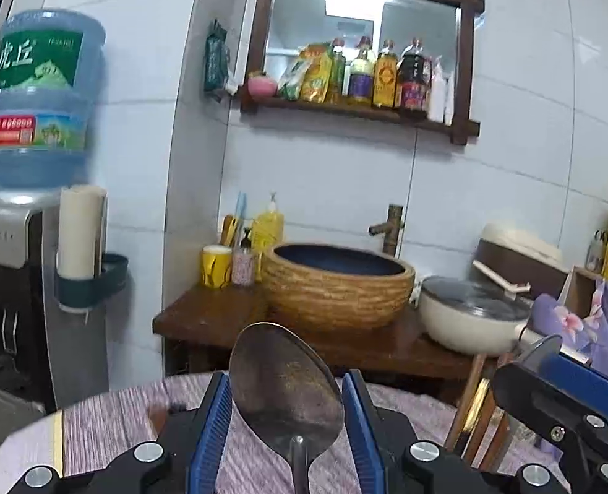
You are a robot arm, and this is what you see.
Question: Can you tell how far the surface at [302, 249] is from the camera?
Answer: About 1.068 metres.

Question: I'm checking: the surface at [113, 35] further than 1.4 metres from the camera? Reply YES or NO.
Answer: NO

Question: Which is nearer to us in this shot, the metal spoon located at [288, 399] or the surface at [138, 349]?
Answer: The metal spoon located at [288, 399], it seems.

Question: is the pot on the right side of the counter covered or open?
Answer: It's covered with a lid.

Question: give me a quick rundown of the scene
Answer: Indoor washing or kitchen area with white tiled walls, seen from behind a gripper with blue-lined fingers. A wooden counter at the back holds a round basin with a tap, some pump bottles and a pot, with a mirror and a shelf of bottles above. A water dispenser is on the left, and a table with a patterned cloth is in front.

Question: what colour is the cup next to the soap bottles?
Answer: Yellow

